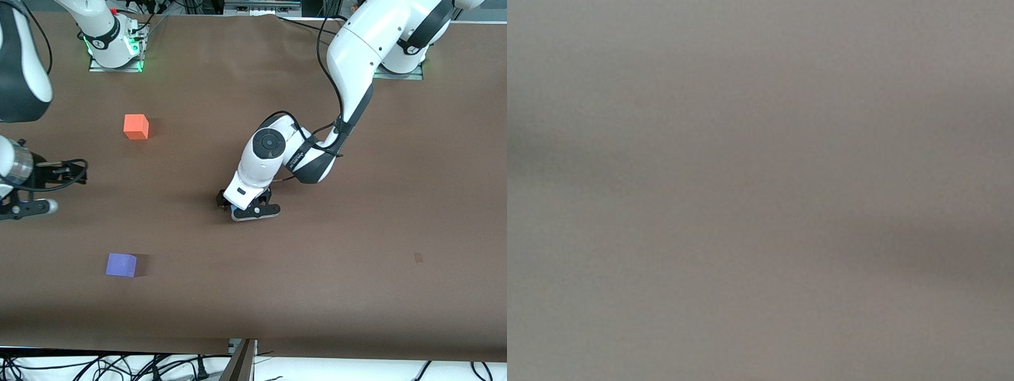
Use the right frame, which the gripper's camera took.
(1) Pick the farther one: the spot at <522, 376> or the spot at <803, 173>.
Solution: the spot at <522, 376>
(2) Pick the farther one: the spot at <518, 138> or the spot at <897, 8>.
Solution: the spot at <518, 138>
(3) What's the z-distance of the spot at <560, 309> from the camera? I need it in centimeters.
Solution: Around 50.9 cm.
